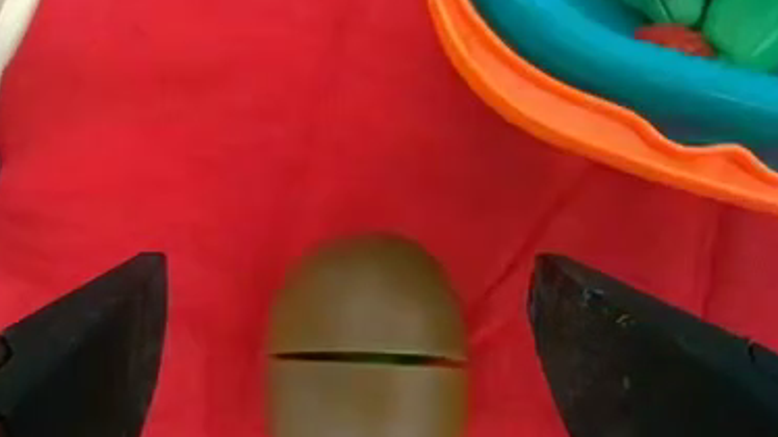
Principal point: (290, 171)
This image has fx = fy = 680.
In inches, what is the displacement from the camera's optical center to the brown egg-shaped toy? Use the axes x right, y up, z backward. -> 0.6, -1.5, -5.9
